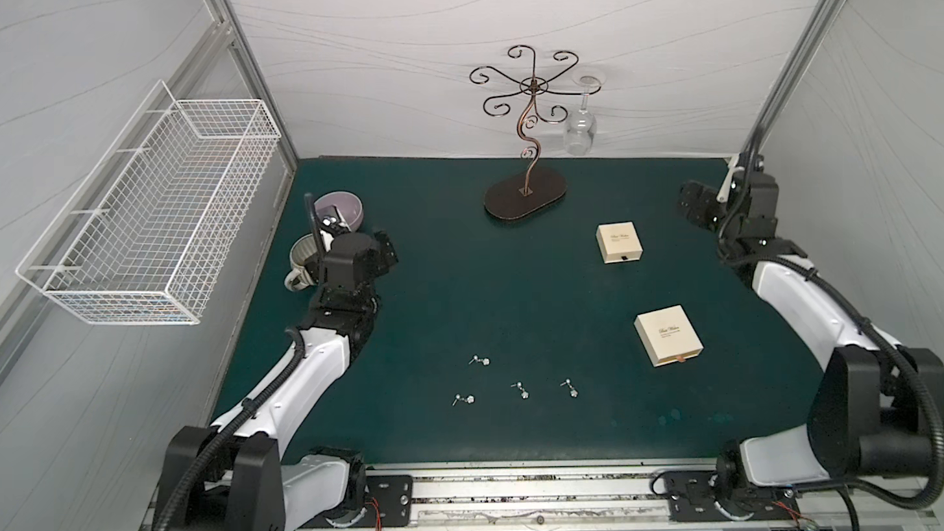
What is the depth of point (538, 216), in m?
1.126
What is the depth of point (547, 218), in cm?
112.8
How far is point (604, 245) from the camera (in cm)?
103.9
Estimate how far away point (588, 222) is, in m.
1.074
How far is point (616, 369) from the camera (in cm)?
90.0
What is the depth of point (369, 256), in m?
0.667
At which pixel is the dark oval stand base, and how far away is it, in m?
(514, 196), 1.143 m
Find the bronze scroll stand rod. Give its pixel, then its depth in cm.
(537, 154), 107.3 cm
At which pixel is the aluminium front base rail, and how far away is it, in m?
(619, 498), 0.767 m
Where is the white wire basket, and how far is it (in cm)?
(207, 166), 78.3 cm
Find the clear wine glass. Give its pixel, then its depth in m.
(582, 126), 0.983 m
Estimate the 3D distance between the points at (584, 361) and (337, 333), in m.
0.497
